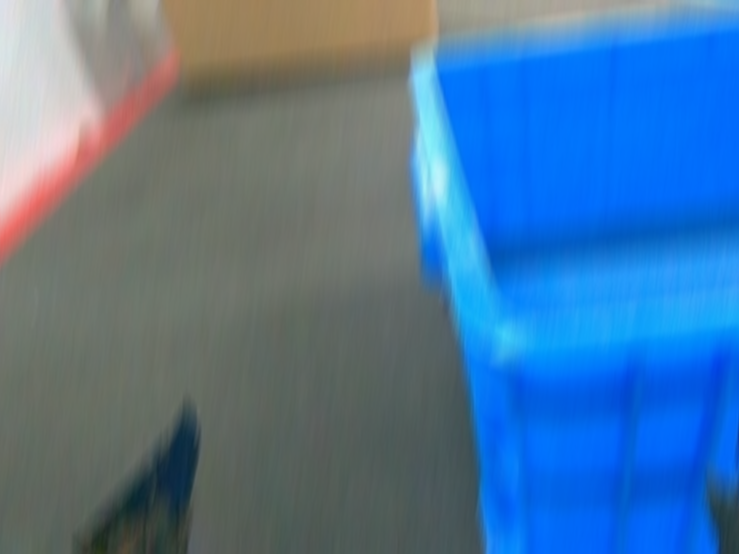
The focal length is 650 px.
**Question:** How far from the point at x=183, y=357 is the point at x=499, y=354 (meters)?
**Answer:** 0.363m

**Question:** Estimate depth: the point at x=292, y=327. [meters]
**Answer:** 0.511m

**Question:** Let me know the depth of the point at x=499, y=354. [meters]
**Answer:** 0.190m

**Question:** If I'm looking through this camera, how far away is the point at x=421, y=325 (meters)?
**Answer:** 0.480m

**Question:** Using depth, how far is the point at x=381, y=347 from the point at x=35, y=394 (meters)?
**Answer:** 0.260m

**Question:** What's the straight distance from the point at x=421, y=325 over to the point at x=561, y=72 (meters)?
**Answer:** 0.209m

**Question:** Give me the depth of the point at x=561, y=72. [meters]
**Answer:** 0.456m

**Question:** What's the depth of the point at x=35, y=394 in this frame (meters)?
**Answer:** 0.496m

